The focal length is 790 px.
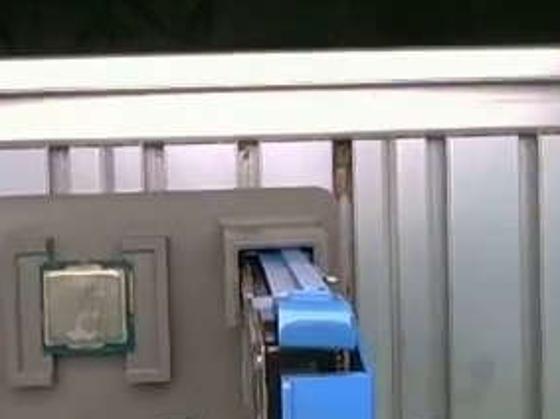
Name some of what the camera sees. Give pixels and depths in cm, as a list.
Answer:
- grey fixture plate (198, 240): 32.2 cm
- disk (315, 386): 17.5 cm
- processor chip (86, 307): 31.1 cm

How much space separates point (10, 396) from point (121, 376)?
1.83 inches

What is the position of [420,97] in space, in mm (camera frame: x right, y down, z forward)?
(59, -48, 330)

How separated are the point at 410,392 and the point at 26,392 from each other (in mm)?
161

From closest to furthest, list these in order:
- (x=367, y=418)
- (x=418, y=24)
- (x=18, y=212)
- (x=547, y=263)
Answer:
(x=367, y=418) < (x=18, y=212) < (x=547, y=263) < (x=418, y=24)

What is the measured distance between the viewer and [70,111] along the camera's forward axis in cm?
32.3

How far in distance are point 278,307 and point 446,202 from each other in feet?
0.565

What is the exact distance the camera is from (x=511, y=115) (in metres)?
0.332

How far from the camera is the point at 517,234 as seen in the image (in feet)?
1.108

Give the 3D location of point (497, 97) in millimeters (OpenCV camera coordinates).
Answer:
(92, -48, 331)

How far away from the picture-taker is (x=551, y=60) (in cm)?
32.9

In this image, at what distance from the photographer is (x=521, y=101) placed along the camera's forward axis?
33.2 centimetres

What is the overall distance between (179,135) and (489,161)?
0.132 metres

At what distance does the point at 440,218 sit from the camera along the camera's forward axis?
1.102ft

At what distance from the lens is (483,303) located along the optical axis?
1.115 feet

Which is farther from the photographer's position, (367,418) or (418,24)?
(418,24)

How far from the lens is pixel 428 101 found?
0.331 metres

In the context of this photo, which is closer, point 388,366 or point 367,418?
point 367,418
